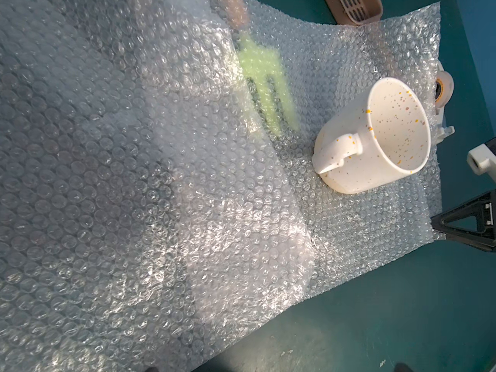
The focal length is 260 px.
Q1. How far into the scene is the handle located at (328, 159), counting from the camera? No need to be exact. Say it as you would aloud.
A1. Twenty-six centimetres

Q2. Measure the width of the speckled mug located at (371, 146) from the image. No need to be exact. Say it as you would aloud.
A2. Eight centimetres

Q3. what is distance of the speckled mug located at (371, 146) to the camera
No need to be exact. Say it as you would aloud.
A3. Twenty-three centimetres

